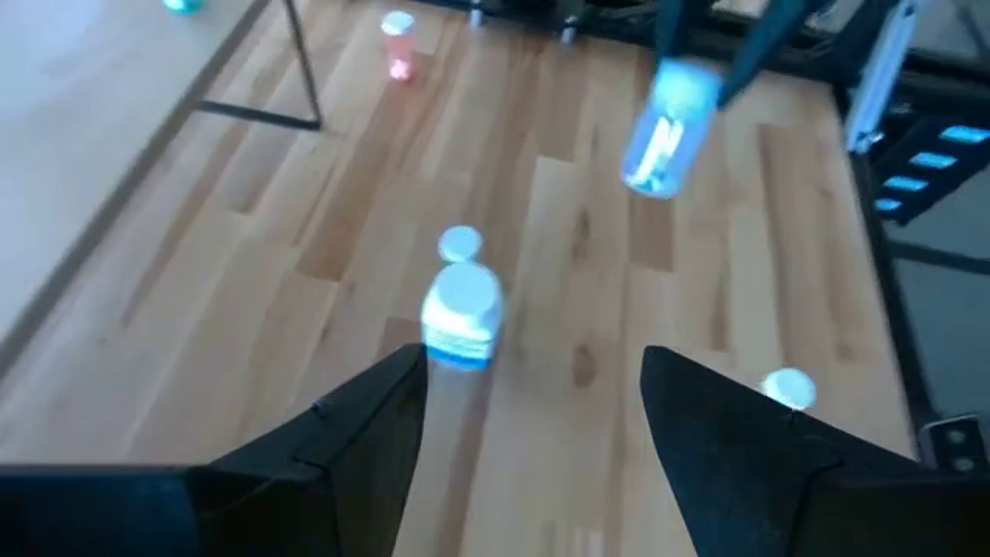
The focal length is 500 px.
**How far does the hand have to reach forward to get level with the white bottle near 461,314?
Options: 578 mm | 319 mm | 176 mm**
176 mm

**what's the side-to-side gap from the fingers to the white bottle near 461,314
Options: right: 33 mm | left: 33 mm**
left: 33 mm

**How far apart are the fingertips and the smaller capped bottle near 458,245?
Options: 158 mm | 103 mm | 242 mm | 68 mm**
242 mm

